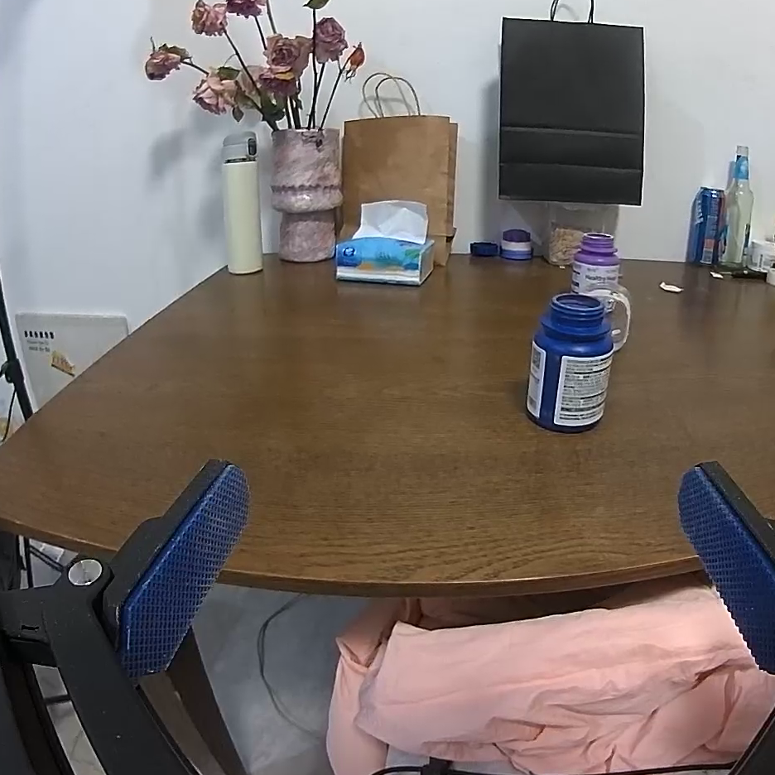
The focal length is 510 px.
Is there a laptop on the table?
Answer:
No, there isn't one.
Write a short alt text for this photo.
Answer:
A brown wooden table against a white wall holds bottles, a tissue pack, paper bags and a vase of flowers, with gripper fingers in the foreground.
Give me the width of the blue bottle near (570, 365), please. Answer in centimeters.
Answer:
~6.2cm
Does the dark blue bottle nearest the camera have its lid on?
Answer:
No, its lid is off and the mouth is open.
